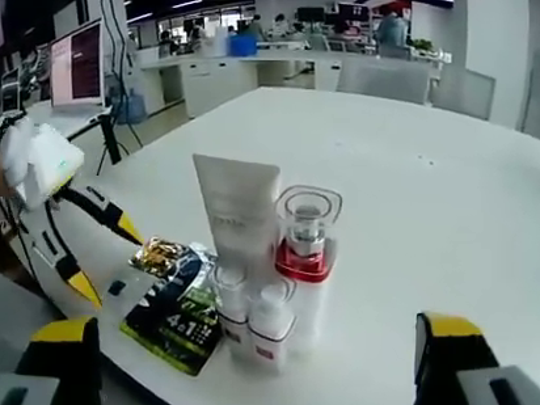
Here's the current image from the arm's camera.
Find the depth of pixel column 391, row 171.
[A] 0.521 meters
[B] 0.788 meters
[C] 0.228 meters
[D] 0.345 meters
A
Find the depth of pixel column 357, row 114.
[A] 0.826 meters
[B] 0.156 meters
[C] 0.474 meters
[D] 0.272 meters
A
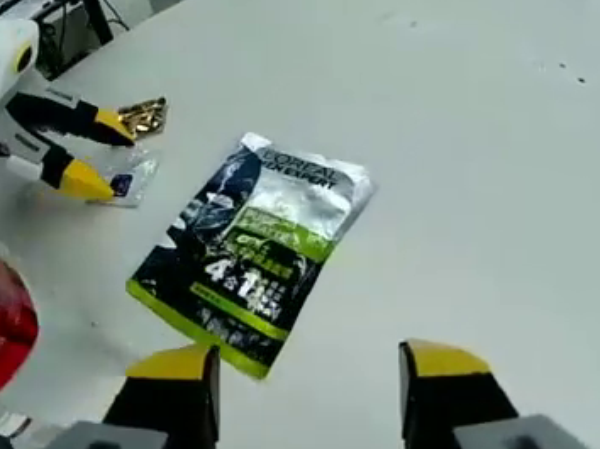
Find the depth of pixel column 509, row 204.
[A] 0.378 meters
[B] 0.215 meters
B
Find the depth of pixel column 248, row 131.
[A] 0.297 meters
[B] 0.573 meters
A
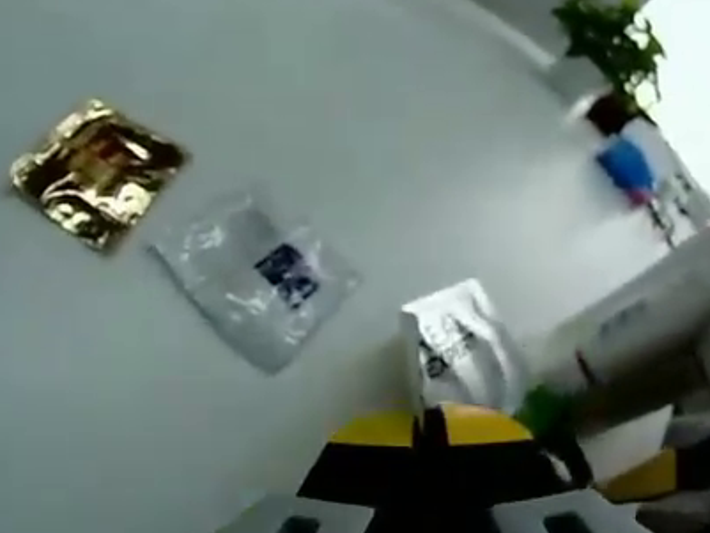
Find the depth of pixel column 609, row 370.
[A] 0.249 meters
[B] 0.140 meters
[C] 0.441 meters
B
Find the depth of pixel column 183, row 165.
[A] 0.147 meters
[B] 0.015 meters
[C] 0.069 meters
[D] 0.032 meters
A
